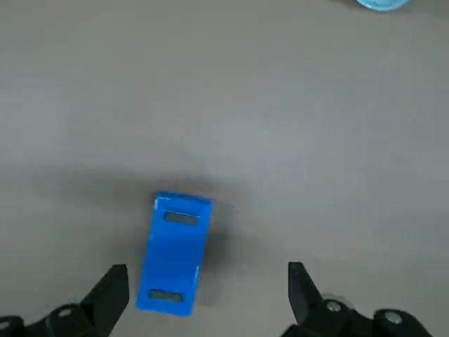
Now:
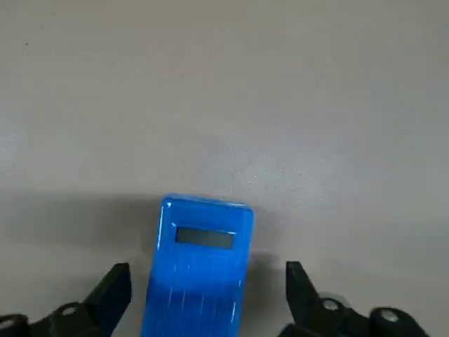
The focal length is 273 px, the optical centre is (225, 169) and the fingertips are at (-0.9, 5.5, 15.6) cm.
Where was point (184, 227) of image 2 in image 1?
[169, 212]
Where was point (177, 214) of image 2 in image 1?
[165, 205]
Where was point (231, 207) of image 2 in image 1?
[198, 201]
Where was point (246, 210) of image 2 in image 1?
[207, 203]
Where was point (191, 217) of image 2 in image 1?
[174, 207]
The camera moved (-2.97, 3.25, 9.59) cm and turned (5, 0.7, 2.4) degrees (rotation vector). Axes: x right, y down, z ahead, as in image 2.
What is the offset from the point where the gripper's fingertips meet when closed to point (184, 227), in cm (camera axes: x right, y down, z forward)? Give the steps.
Match in image 1: (169, 212)
Lens distortion: small
Corrected for the turn = (169, 212) rotated by (-5, -0.7, -2.4) degrees = (167, 239)
Shift in x = 167 − 184 = -17 px
Pixels from centre = 167 − 225 = -58 px
Depth = (focal length × move right − pixels from centre × move ahead) / shift = (273 × (-2.97) − (-58) × 9.59) / (-17) = (-810.81 − (-556.22)) / (-17) = -254.59 / (-17) = 15.0 cm
Right of the camera = (x − centre x) × depth / focal length = (184 − 225) × 15.0 / 273 = -2.3 cm
Down from the camera = (y − centre y) × depth / focal length = (227 − 169) × 15.0 / 273 = 3.2 cm
Offset = (right, down, depth) − fingertips = (-2.3, 3.2, 15.0) − (-0.9, 5.5, 15.6) = (-1.4, -2.3, -0.6) cm
Between the fingers? no
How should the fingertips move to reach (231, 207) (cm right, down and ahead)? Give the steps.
Match in image 1: (198, 201)
Lens distortion: small
Corrected for the turn = (198, 201) rotated by (-5, -0.7, -2.4) degrees = (196, 227)
Shift in x = 196 − 231 = -35 px
Pixels from centre = 196 − 225 = -29 px
Depth = (focal length × move right − pixels from centre × move ahead) / shift = (273 × (-2.97) − (-29) × 9.59) / (-35) = (-810.81 − (-278.11)) / (-35) = -532.7 / (-35) = 15.2 cm
Right of the camera = (x − centre x) × depth / focal length = (231 − 225) × 15.2 / 273 = 0.3 cm
Down from the camera = (y − centre y) × depth / focal length = (207 − 169) × 15.2 / 273 = 2.1 cm
Offset = (right, down, depth) − fingertips = (0.3, 2.1, 15.2) − (-0.9, 5.5, 15.6) = (1.2, -3.4, -0.4) cm
Between the fingers? no
